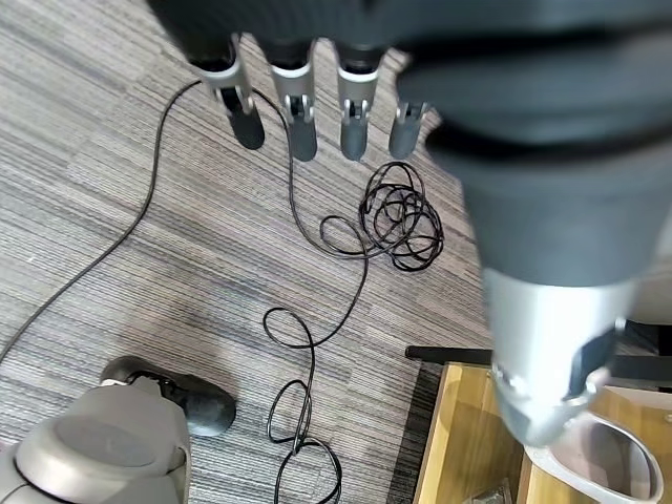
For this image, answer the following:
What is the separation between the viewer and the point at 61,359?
0.499 meters

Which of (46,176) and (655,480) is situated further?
(46,176)

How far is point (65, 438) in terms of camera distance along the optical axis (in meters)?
0.210

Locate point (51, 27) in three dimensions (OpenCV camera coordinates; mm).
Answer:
(-511, -429, 569)

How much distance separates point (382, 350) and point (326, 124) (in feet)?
1.699

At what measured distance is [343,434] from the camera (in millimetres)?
654

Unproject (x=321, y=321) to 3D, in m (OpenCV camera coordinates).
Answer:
(-0.041, 0.104, 0.662)

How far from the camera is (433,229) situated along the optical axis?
813 millimetres

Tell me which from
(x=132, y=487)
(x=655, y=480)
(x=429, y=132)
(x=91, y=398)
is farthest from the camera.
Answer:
(x=655, y=480)

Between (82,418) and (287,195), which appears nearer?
(82,418)

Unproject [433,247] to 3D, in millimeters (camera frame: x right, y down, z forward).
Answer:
(222, -57, 800)

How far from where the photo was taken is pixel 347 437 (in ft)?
2.151

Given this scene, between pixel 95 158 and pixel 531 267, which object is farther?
pixel 95 158

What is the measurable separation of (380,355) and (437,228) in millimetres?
344

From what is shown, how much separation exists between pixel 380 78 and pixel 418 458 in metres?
0.900

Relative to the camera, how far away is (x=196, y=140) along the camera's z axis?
622mm

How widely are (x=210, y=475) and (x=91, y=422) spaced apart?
1.278 ft

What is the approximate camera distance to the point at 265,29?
6.8cm

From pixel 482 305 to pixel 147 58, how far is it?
898 mm

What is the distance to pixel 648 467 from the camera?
0.407 m

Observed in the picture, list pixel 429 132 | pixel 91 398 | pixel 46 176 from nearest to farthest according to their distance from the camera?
pixel 429 132, pixel 91 398, pixel 46 176

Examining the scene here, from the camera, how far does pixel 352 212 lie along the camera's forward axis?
728 millimetres

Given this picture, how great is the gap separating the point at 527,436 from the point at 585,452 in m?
0.403
